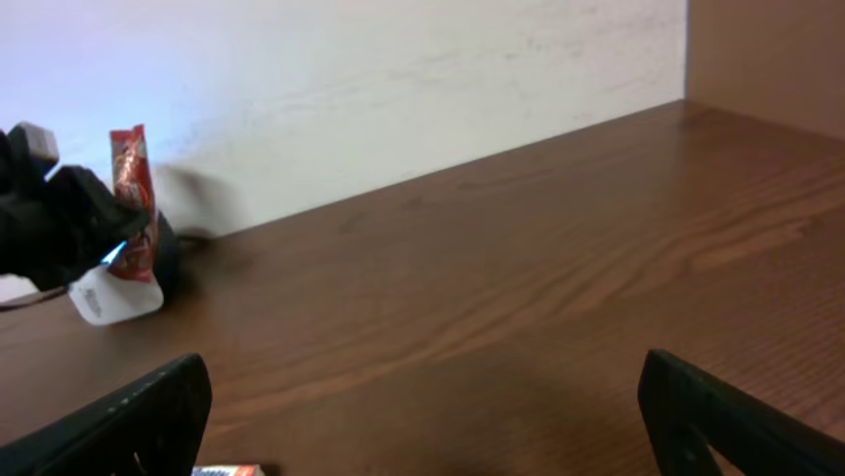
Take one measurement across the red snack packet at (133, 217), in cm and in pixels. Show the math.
Real size ≈ 15.4 cm
Edge pixels: (133, 279), (134, 128)
Size in the image = √((134 − 133)² + (279 − 128)²) = 151 px
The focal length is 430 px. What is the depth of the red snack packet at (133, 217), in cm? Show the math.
Distance from the camera = focal length × real size / size in the image = 430 × 15.4 / 151 = 43.9 cm
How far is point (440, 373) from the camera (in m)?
0.30
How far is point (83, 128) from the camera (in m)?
0.50
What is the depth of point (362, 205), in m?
0.57
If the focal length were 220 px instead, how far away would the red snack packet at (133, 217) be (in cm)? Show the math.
Distance from the camera = focal length × real size / size in the image = 220 × 15.4 / 151 = 22.4 cm
